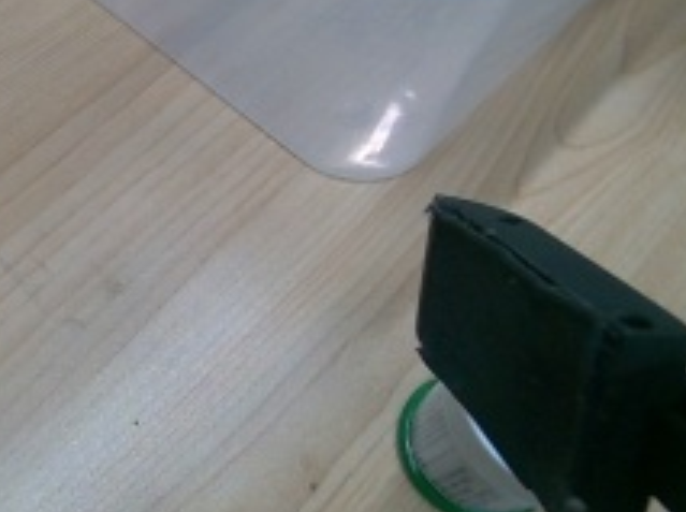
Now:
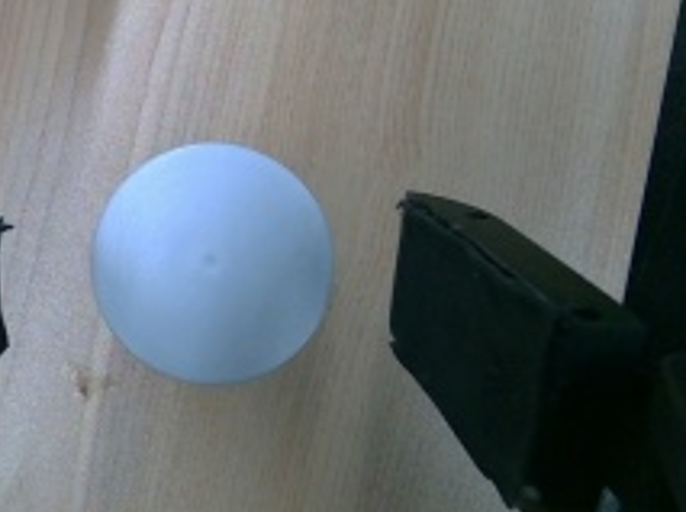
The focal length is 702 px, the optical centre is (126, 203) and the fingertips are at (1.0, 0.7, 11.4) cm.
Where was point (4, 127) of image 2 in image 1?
[350, 264]
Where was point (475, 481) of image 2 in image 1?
out of view
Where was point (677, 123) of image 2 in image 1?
out of view
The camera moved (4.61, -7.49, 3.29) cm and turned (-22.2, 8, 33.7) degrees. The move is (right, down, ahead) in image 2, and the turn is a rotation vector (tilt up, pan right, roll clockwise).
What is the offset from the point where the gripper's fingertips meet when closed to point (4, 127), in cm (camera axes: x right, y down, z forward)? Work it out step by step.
Same point in image 1: (350, 264)
Lens distortion: small
Without the rotation = (350, 264) rotated by (22.2, -8, -33.7) degrees = (178, -112)
Parallax in y = -112 - 127 = -239 px
Pixels from centre = -112 - 203 = -315 px
Depth = (focal length * move down - pixels from centre * move ahead) / parallax = (702 * (-7.49) - (-315) * 3.29) / (-239) = (-5257.98 - (-1036.35)) / (-239) = -4221.63 / (-239) = 17.7 cm
Right of the camera = (x - centre x) * depth / focal length = (4 - 126) * 17.7 / 702 = -3.1 cm
Down from the camera = (y - centre y) * depth / focal length = (127 - 203) * 17.7 / 702 = -1.9 cm
Offset = (right, down, depth) - fingertips = (-3.1, -1.9, 17.7) - (1.0, 0.7, 11.4) = (-4.1, -2.6, 6.3) cm
Would the fingertips close on that exact spot? no
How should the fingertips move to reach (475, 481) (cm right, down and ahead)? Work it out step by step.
Same point in image 1: out of view, so can't triangulate
Depth by eye ≈ 15.8 cm
Right of the camera = (x - centre x) * depth / focal length = (475 - 126) * 15.8 / 702 = 7.9 cm
Down from the camera = (y - centre y) * depth / focal length = (481 - 203) * 15.8 / 702 = 6.3 cm
Offset = (right, down, depth) - fingertips = (7.9, 6.3, 15.8) - (1.0, 0.7, 11.4) = (6.9, 5.6, 4.4) cm
Would the fingertips close on that exact spot? no
